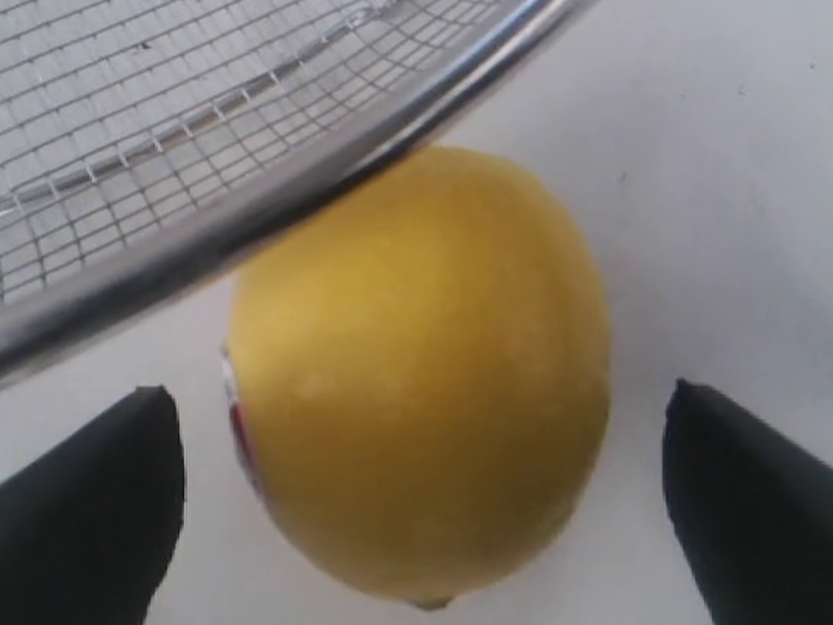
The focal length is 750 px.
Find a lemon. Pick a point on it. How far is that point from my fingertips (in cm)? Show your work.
Where the fingertips would meet: at (425, 439), depth ≈ 12.0 cm
Lemon: at (419, 337), depth ≈ 9.2 cm
Ahead = object depth - fingertip depth = 9.2 - 12.0 = -2.8 cm
Right of the fingertips ≈ -0.1 cm
Down from the fingertips ≈ -2.0 cm
Distance = sqrt(ahead^2 + right^2 + down^2) = sqrt((-2.8)^2 + (-0.1)^2 + (-2.0)^2) = 3.4 cm
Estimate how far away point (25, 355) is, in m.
0.076
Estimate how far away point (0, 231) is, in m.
0.139
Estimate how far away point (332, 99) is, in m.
0.153
